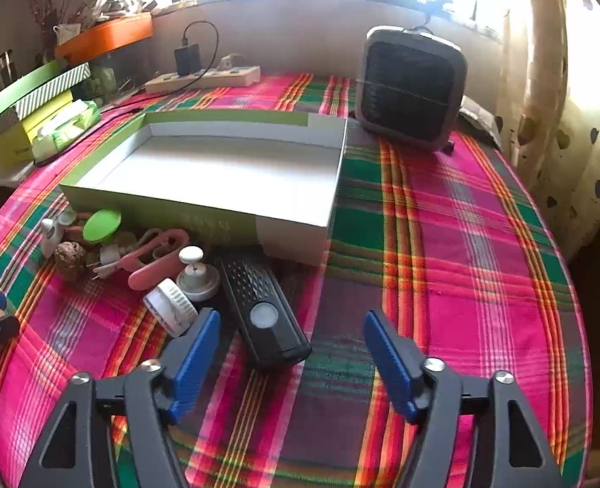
1. Is it the case that the spot at 363,432 is closer to the camera than the spot at 208,297?
yes
2. Report the depth value at the spot at 498,147. [cm] Use a full sentence.
The depth at the spot at 498,147 is 31.5 centimetres.
3. How much distance separates the camera from the spot at 117,438, in cm? Use a full sentence.
The spot at 117,438 appears at a camera distance of 8.0 centimetres.
4. I'd like the distance from the camera to the spot at 455,135. [cm] Use a full sentence.
Along the camera's viewing axis, the spot at 455,135 is 32.1 centimetres out.
5. does the camera sit more than 40 centimetres from the spot at 225,126
no
6. Let me know the depth of the spot at 347,33. [cm] Use a full sentence.
The camera sees the spot at 347,33 at a depth of 41.8 centimetres.
